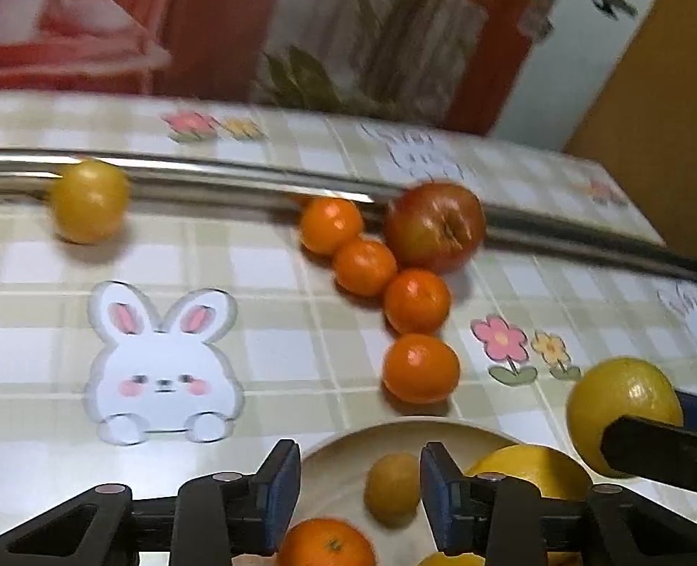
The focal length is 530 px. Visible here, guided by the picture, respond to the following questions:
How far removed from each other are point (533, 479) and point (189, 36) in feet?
1.915

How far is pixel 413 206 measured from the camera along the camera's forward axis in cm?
30.9

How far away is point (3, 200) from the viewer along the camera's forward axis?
0.887 ft

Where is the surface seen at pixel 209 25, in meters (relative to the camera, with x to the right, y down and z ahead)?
(-0.163, -0.305, 0.558)

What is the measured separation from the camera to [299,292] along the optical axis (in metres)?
0.298

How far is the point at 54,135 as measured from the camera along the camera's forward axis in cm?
33.2

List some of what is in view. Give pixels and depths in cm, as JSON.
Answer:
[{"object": "red apple", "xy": [436, 227], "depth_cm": 30.3}, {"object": "small yellow fruit", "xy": [90, 202], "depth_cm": 24.8}, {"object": "pale bowl", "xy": [347, 441], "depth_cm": 20.9}, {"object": "small tan fruit", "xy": [393, 487], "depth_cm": 20.1}, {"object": "long metal rod", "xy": [226, 177], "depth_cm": 31.4}]

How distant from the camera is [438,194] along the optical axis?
1.021 feet

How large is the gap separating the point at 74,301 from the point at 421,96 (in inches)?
23.71

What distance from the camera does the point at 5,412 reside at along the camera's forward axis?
188mm

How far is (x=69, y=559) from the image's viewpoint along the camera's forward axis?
0.210 ft

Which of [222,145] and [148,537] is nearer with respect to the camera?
[148,537]

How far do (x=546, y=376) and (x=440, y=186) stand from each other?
0.136 m

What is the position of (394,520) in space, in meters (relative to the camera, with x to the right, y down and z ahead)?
(0.019, 0.099, 0.206)

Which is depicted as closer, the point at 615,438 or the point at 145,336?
the point at 615,438

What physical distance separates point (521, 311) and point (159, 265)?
0.238m

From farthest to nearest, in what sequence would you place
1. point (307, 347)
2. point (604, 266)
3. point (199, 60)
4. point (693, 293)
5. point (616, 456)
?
point (199, 60) → point (693, 293) → point (604, 266) → point (307, 347) → point (616, 456)

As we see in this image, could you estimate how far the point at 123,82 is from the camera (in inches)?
22.16
